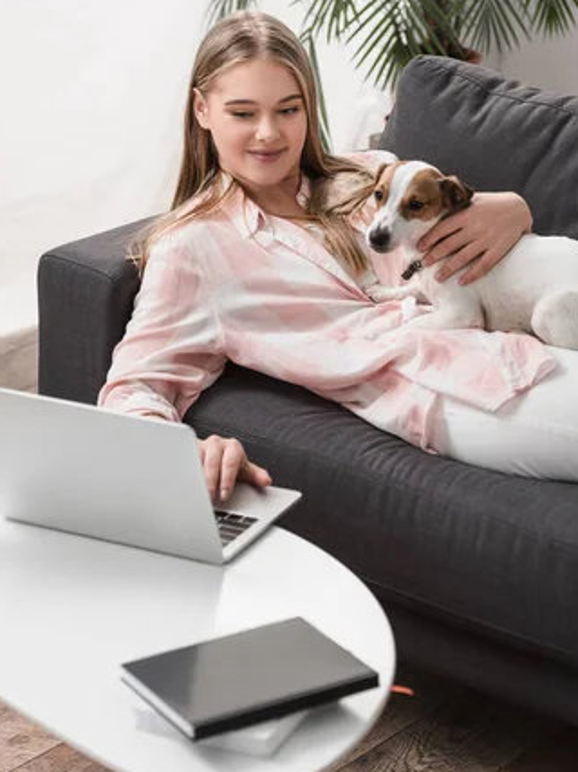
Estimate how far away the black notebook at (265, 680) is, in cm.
123.1
